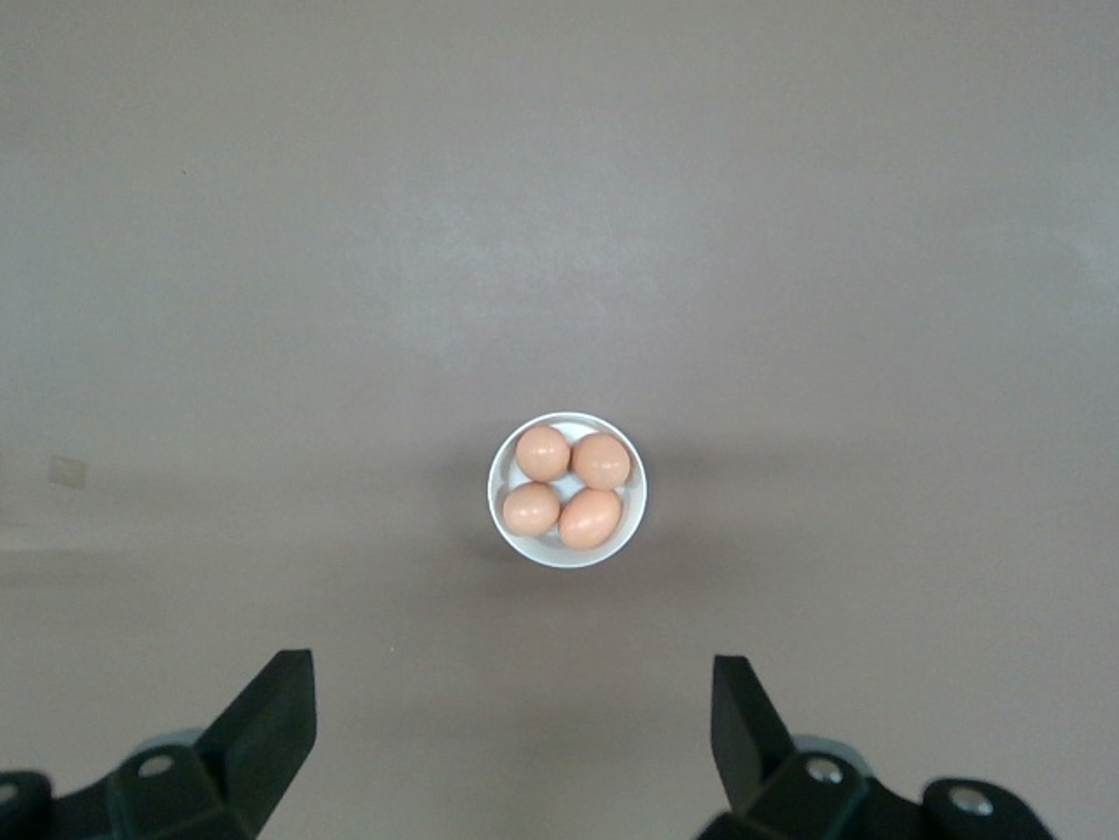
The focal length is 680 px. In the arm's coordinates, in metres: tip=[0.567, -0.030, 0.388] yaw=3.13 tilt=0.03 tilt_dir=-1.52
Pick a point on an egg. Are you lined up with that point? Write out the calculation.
Egg: at (588, 520)
Where the gripper would land: (546, 463)
Error right in the picture ≈ 0.031 m
Error up in the picture ≈ -0.044 m
Picture right, in the arm's axes = (cos(yaw), sin(yaw)) = (cos(3.13), sin(3.13)) = (-1.000, 0.012)
Picture up, in the arm's axes = (-sin(yaw), cos(yaw)) = (-0.012, -1.000)
Move = error right * picture right + error up * picture up = 0.031 * (-1.000, 0.012) + (-0.044) * (-0.012, -1.000) = (-0.030, 0.044) m
Target = tip + move = (0.567, -0.030) + (-0.030, 0.044) = (0.537, 0.014) m
Length of the move = sqrt((-0.030)^2 + 0.044^2) = 0.053 m
Lined up (within 0.02 m)? 0.053 >= 0.02, so no
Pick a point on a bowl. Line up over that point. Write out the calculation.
Bowl: at (542, 550)
Where the gripper would land: (546, 463)
Error right in the picture ≈ -0.004 m
Error up in the picture ≈ -0.069 m
Picture right, in the arm's axes = (cos(yaw), sin(yaw)) = (cos(3.13), sin(3.13)) = (-1.000, 0.012)
Picture up, in the arm's axes = (-sin(yaw), cos(yaw)) = (-0.012, -1.000)
Move = error right * picture right + error up * picture up = -0.004 * (-1.000, 0.012) + (-0.069) * (-0.012, -1.000) = (0.005, 0.069) m
Target = tip + move = (0.567, -0.030) + (0.005, 0.069) = (0.572, 0.039) m
Length of the move = sqrt(0.005^2 + 0.069^2) = 0.069 m
Lined up before moving (within 0.02 m)? 0.069 >= 0.02, so no
